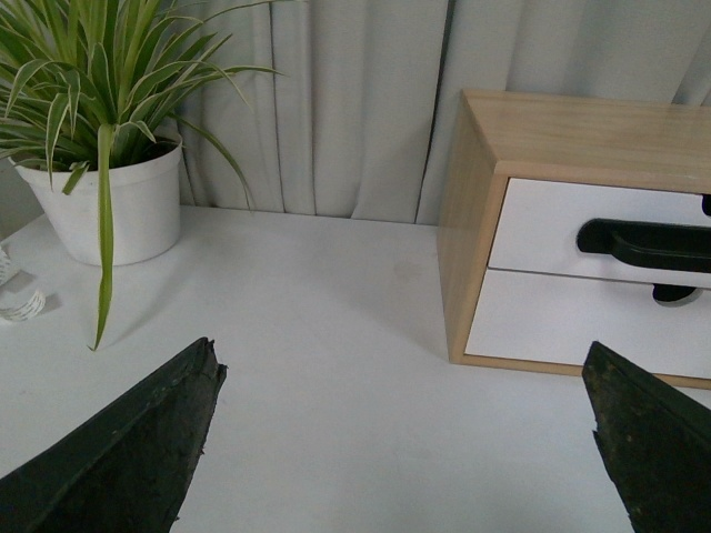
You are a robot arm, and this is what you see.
the drawer near (544, 228) distance (gripper tips):
28.2 centimeters
